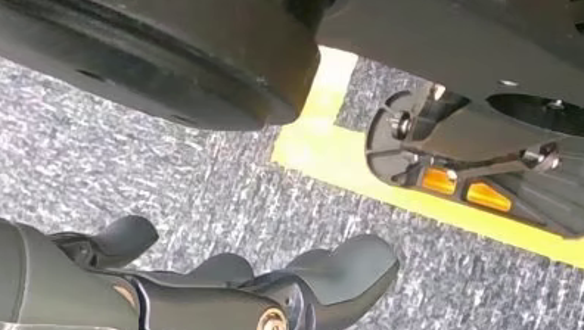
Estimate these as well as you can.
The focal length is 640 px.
Estimate the distance from the camera to the spot at pixel (18, 173). (Unit: centimeters) A rough figure will do. Tell me briefly.

The spot at pixel (18, 173) sits 95 cm from the camera.

which one closer to camera, the spot at pixel (465, 215) or the spot at pixel (25, 114)? Answer in a sentence.

Comparing the spot at pixel (465, 215) and the spot at pixel (25, 114), the smaller distance from the camera belongs to the spot at pixel (465, 215).

What depth does the camera see the spot at pixel (406, 5) at? (Unit: centimeters) A rough figure will do. Tell me briefly.

The depth of the spot at pixel (406, 5) is 18 cm.

Give me the range from the camera to the spot at pixel (401, 208). (Unit: centimeters) A rough figure will do. Answer in a sentence.

The distance between the lens and the spot at pixel (401, 208) is 66 cm.

What's nearer the camera in this picture, the spot at pixel (84, 187) or the spot at pixel (155, 33)? Answer in a sentence.

Between the spot at pixel (84, 187) and the spot at pixel (155, 33), the one closer to the camera is the spot at pixel (155, 33).

Taking depth into account, what's the distance between the spot at pixel (465, 215) and the spot at pixel (18, 173)? (Unit: centimeters) A rough figure will do. Answer in a sentence.

From the spot at pixel (465, 215) to the spot at pixel (18, 173) it is 66 cm.

How far is it from the spot at pixel (25, 114) over to the spot at pixel (406, 5)? (Unit: centimeters) A rough figure will do. Answer in a sentence.

The spot at pixel (25, 114) and the spot at pixel (406, 5) sit about 90 cm from each other.

